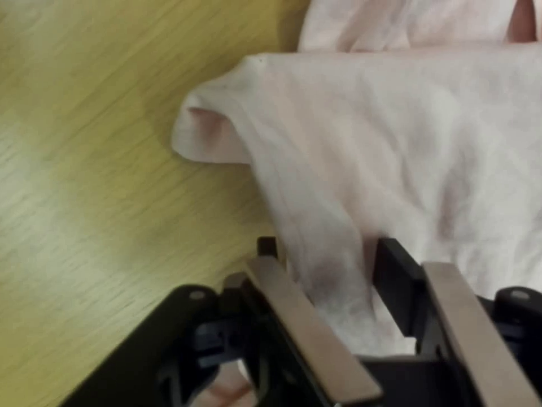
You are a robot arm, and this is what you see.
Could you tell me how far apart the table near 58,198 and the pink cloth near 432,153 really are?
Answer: Approx. 0.153 m
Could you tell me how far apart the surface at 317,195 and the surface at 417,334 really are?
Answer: Approx. 0.057 m
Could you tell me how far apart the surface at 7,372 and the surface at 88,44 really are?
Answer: Approx. 0.168 m
